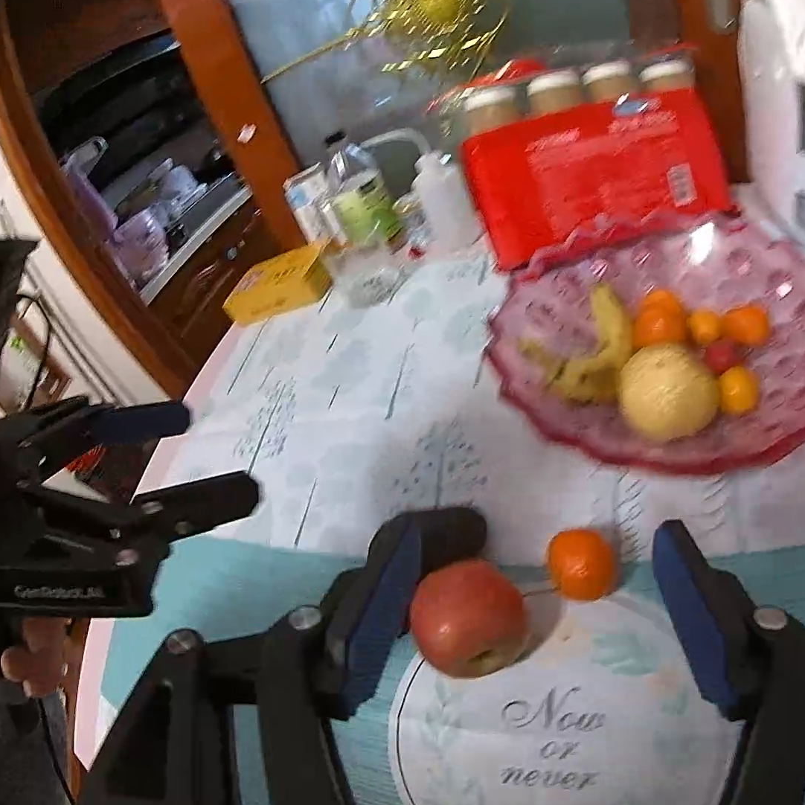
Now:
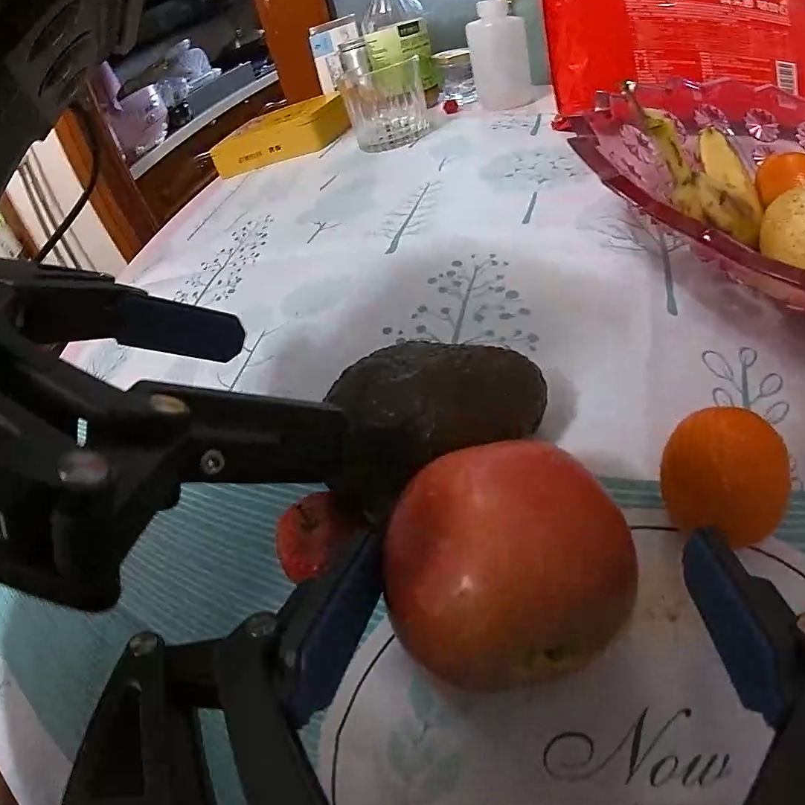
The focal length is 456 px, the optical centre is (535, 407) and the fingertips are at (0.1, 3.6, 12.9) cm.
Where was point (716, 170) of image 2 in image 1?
[600, 326]
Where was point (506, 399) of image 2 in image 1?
[462, 536]
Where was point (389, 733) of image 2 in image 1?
[425, 709]
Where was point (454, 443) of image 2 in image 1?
[438, 563]
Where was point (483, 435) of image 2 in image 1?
[454, 556]
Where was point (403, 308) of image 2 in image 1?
[404, 465]
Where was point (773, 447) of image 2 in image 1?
[598, 551]
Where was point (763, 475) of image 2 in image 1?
[593, 566]
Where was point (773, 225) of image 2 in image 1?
[621, 387]
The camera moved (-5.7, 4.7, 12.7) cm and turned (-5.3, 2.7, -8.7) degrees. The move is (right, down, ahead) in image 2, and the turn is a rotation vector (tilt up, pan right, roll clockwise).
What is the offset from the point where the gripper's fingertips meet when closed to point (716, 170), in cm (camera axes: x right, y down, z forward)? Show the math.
Match in image 1: (600, 326)
Lens distortion: too large to triangulate
Depth by eye ≈ 22.4 cm
Right of the camera ≈ 10.5 cm
Down from the camera ≈ -13.8 cm
From the fingertips = (right, down, depth) - fingertips = (10.5, -13.8, 22.4) - (0.1, 3.6, 12.9) = (10.4, -17.4, 9.5) cm
Is that point where the fingertips would close? no
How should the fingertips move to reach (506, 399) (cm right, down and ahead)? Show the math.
Match in image 1: (462, 536)
Lens distortion: small
Without the rotation = (462, 536) rotated by (5.3, -2.7, 8.7) degrees = (426, 479)
Parallax in x = 426 - 506 = -80 px
Pixels from centre = 426 - 535 = -109 px
Depth = (focal length * move right - pixels from centre * move ahead) / parallax = (456 * (-5.7) - (-109) * 12.7) / (-80) = (-2599.2 - (-1384.3)) / (-80) = -1214.9 / (-80) = 15.2 cm
Right of the camera = (x - centre x) * depth / focal length = (506 - 535) * 15.2 / 456 = -1.0 cm
Down from the camera = (y - centre y) * depth / focal length = (399 - 407) * 15.2 / 456 = -0.3 cm
From the fingertips = (right, down, depth) - fingertips = (-1.0, -0.3, 15.2) - (0.1, 3.6, 12.9) = (-1.1, -3.9, 2.3) cm
Is that point where the fingertips would close? no
